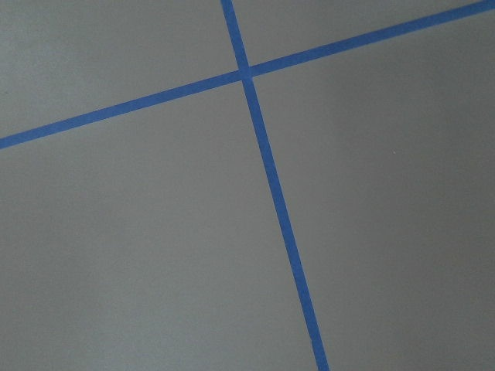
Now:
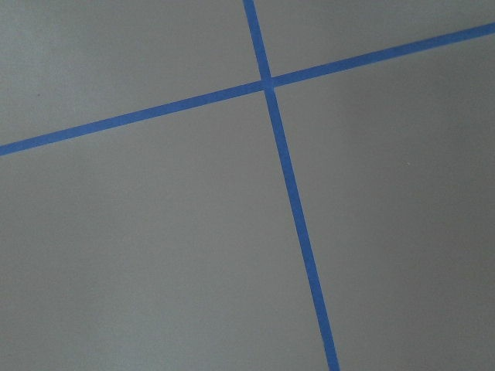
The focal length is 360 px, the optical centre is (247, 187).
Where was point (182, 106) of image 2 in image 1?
[156, 99]
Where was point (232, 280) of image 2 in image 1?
[215, 279]
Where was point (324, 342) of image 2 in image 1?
[312, 340]
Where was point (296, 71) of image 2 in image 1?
[275, 59]
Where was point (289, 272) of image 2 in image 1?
[274, 269]
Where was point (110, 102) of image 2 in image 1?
[82, 98]
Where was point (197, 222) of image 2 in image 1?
[177, 220]
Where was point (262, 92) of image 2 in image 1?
[240, 82]
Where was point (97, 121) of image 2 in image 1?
[68, 118]
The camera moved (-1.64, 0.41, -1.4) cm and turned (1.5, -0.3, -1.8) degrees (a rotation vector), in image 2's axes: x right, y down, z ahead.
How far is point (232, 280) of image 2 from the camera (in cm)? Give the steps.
In image 1: (215, 279)
Lens distortion: small
Corrected for the turn = (215, 279) rotated by (-1.5, 0.3, 1.8) degrees = (214, 288)
Shift in x = 214 - 232 = -18 px
Pixels from centre = 214 - 247 = -33 px
Depth = (focal length * move right - pixels from centre * move ahead) / shift = (360 * (-1.64) - (-33) * (-1.4)) / (-18) = (-590.4 - 46.2) / (-18) = -636.6 / (-18) = 35.4 cm
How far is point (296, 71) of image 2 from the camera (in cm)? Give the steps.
In image 1: (275, 59)
Lens distortion: small
Corrected for the turn = (275, 59) rotated by (-1.5, 0.3, 1.8) degrees = (280, 70)
Shift in x = 280 - 296 = -16 px
Pixels from centre = 280 - 247 = 33 px
Depth = (focal length * move right - pixels from centre * move ahead) / shift = (360 * (-1.64) - 33 * (-1.4)) / (-16) = (-590.4 - (-46.2)) / (-16) = -544.2 / (-16) = 34.0 cm
